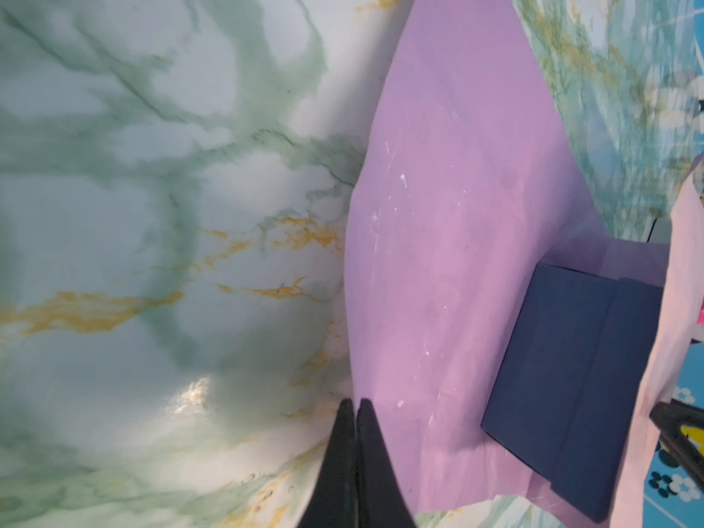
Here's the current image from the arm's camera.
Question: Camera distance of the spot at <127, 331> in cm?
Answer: About 8.8 cm.

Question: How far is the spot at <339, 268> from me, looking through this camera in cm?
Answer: About 12.5 cm.

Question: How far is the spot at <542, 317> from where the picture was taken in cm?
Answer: About 21.3 cm.

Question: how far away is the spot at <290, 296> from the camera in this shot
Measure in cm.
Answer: About 11.5 cm.

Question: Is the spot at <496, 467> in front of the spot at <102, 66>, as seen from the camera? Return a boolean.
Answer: False

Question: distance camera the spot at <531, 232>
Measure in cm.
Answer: About 20.7 cm.

